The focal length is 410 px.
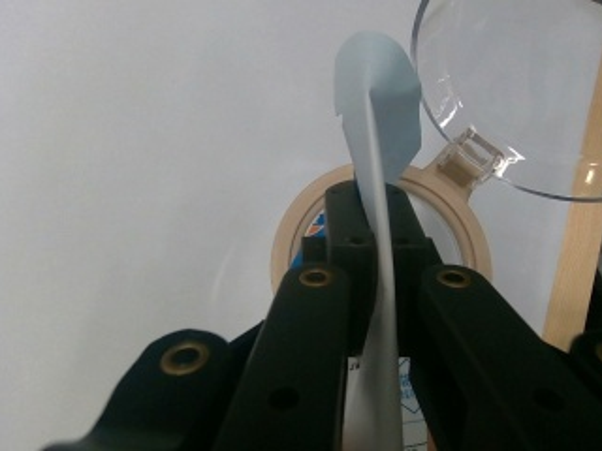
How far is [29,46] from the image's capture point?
0.263m

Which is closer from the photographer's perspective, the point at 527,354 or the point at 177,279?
the point at 527,354

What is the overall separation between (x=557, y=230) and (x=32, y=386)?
1.027 feet

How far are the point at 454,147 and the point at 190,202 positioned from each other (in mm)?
158

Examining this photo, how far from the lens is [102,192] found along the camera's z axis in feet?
0.806

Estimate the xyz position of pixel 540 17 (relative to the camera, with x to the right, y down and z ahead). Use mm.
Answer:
(167, -145, 270)

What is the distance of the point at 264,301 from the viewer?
234 millimetres

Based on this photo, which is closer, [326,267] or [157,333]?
[326,267]

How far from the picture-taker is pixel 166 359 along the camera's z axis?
0.209 feet

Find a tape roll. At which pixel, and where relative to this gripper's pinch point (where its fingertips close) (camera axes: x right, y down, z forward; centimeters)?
(298,220), offset (-2.0, -0.4, 3.5)

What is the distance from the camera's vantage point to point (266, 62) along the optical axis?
0.262 meters

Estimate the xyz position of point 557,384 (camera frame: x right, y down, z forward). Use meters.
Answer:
(0.034, 0.021, 0.051)

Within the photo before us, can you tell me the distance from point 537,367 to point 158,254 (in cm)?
21.7

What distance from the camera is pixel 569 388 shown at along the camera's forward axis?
5.1 centimetres

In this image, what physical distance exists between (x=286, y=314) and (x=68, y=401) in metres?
0.211

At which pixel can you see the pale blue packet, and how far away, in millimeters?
[377,188], 99 millimeters

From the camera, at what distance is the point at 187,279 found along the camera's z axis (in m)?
0.237

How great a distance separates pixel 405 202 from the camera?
0.359 ft

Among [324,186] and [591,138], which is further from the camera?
[591,138]
